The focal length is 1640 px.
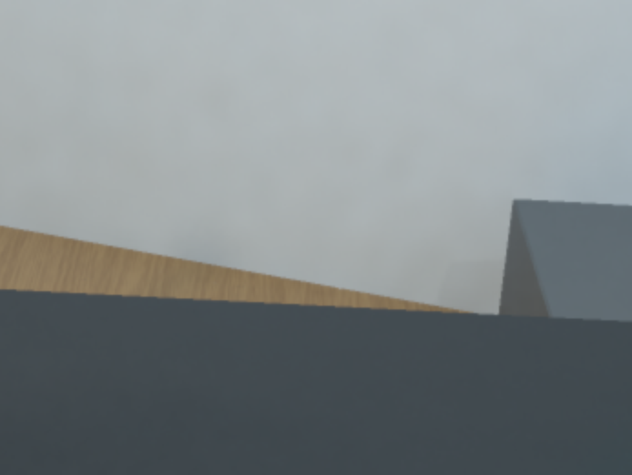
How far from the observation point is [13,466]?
1113 mm

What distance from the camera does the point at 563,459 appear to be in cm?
116.6

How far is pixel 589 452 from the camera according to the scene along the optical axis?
117.7 centimetres

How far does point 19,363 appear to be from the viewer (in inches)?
48.80
